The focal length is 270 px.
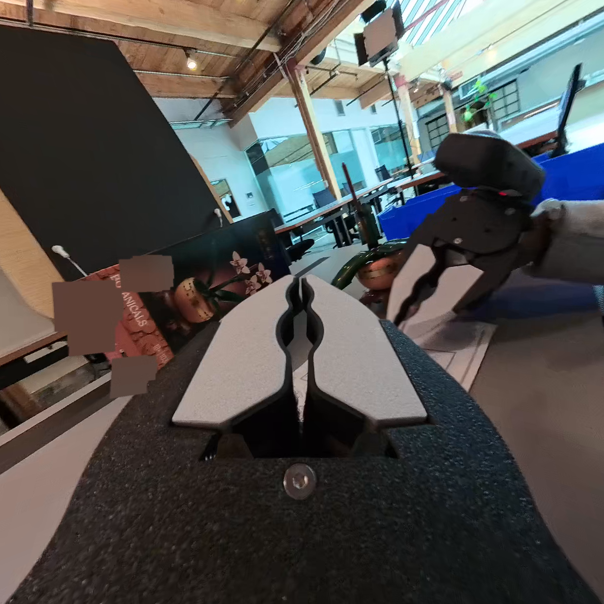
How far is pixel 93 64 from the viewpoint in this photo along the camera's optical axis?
46.5 cm

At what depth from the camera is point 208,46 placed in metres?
3.748

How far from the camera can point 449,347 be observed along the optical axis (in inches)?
10.22

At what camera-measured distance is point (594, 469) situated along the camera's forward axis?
0.452ft

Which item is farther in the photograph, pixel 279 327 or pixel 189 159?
pixel 189 159

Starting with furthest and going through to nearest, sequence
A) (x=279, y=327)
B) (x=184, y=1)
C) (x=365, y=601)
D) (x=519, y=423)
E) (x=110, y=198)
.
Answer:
1. (x=184, y=1)
2. (x=110, y=198)
3. (x=519, y=423)
4. (x=279, y=327)
5. (x=365, y=601)

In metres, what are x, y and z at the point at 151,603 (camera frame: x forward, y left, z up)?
(0.038, 0.021, -0.042)

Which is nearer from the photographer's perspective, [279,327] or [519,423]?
[279,327]

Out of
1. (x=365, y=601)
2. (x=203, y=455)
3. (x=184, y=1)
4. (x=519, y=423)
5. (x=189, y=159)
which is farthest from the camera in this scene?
(x=184, y=1)

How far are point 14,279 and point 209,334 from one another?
41.4 centimetres

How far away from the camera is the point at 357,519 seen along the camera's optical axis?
0.150ft

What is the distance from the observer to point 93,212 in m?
0.398

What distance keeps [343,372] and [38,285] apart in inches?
17.58

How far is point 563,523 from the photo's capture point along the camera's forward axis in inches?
4.90

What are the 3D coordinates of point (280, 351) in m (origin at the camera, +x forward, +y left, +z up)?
(0.083, 0.007, -0.015)

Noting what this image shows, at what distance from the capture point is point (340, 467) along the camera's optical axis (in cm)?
5.2

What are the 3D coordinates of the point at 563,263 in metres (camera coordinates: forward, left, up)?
(0.235, -0.229, 0.034)

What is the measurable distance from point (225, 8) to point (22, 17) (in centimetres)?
212.7

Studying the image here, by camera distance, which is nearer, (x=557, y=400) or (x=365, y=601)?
(x=365, y=601)

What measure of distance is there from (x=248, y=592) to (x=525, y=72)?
768.0 centimetres

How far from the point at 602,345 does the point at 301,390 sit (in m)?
0.246

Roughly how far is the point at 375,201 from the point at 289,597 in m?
4.724

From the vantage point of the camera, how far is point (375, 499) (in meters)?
0.048
